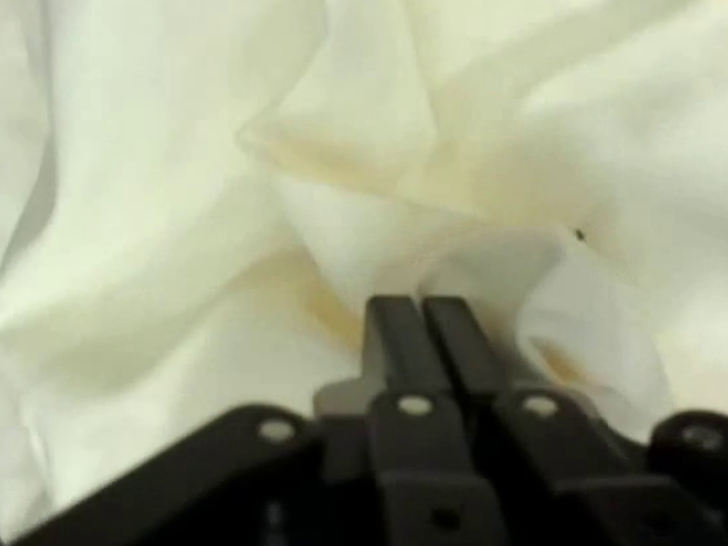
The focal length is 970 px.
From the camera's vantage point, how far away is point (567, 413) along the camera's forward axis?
5.11 inches

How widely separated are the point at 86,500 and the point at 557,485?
0.051 m

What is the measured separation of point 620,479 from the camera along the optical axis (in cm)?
10.9

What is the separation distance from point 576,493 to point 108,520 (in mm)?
49

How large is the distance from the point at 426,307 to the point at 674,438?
4.9 cm

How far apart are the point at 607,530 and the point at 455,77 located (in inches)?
4.32

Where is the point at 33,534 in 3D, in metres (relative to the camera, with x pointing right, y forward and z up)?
(-0.034, 0.096, -0.027)

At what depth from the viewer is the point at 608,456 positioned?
0.120 m

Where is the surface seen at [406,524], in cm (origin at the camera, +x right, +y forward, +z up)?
(0.4, 9.6, -2.5)

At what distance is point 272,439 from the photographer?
4.54 inches

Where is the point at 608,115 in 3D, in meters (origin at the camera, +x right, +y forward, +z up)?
(0.044, 0.184, 0.029)

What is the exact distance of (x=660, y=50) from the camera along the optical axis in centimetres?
18.3

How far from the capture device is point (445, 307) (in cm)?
16.2

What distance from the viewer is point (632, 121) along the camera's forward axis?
0.184 m

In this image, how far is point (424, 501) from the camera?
0.100 m

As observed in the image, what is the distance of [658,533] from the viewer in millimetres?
98
